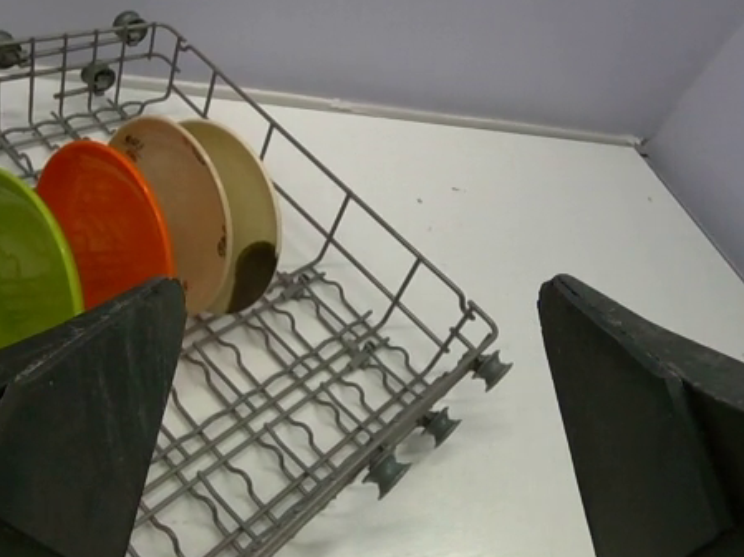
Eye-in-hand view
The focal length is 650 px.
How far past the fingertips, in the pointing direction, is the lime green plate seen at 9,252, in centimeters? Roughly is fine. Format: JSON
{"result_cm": 15}
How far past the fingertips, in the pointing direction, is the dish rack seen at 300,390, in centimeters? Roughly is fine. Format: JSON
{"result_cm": 13}
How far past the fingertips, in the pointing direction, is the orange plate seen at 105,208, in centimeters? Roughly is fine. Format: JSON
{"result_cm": 19}
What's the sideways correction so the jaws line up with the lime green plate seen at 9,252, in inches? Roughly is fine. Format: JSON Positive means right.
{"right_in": -9}
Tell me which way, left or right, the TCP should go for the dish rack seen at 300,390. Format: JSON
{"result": "left"}
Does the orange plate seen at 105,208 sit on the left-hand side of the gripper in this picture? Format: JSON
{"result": true}
